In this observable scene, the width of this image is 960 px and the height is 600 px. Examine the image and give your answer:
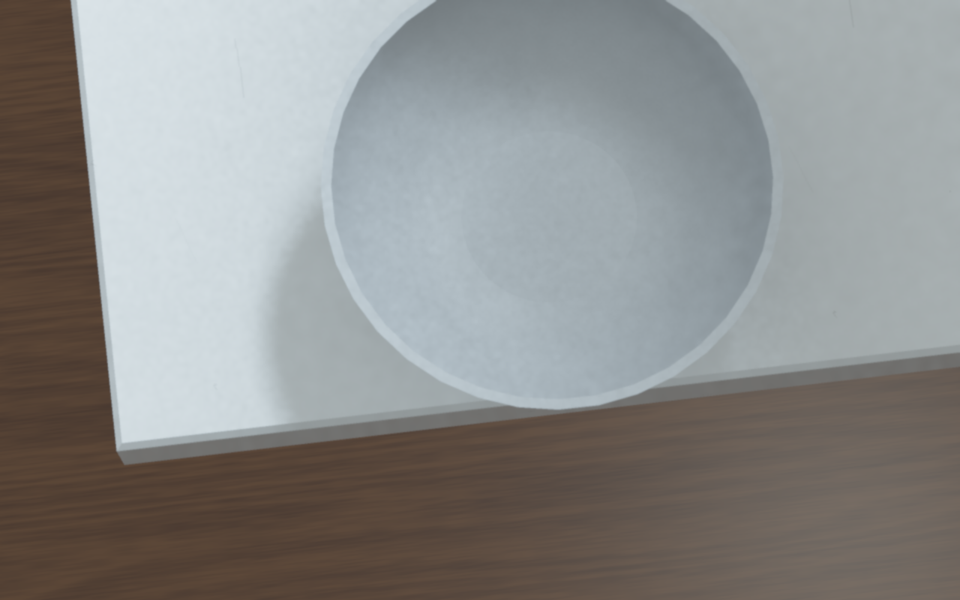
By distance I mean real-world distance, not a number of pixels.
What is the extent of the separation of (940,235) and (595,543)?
2.101ft

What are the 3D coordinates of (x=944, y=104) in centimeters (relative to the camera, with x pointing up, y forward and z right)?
(6.0, 116.6, 14.2)

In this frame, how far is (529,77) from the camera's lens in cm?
115.7

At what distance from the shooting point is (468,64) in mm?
1149

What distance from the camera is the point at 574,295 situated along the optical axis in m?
1.150

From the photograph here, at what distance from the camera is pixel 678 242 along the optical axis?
1.148 metres

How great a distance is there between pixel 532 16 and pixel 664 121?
52 millimetres

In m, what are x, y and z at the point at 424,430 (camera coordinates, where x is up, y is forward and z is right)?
(-0.062, 1.789, -0.026)

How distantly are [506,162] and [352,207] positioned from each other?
58 mm

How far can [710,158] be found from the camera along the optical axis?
114.3 centimetres

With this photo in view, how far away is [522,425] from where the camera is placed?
1789 mm

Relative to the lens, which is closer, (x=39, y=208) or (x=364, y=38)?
(x=364, y=38)

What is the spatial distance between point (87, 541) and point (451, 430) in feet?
0.585

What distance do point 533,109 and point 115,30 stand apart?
0.131 m

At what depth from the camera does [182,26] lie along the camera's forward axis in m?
1.171

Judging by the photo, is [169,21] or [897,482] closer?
[169,21]

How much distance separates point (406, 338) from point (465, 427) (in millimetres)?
679

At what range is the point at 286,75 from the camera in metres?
1.167

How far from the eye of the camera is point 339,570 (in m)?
1.775

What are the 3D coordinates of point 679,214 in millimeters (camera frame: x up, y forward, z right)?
(26, 1151, 60)

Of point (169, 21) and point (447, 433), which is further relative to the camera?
point (447, 433)
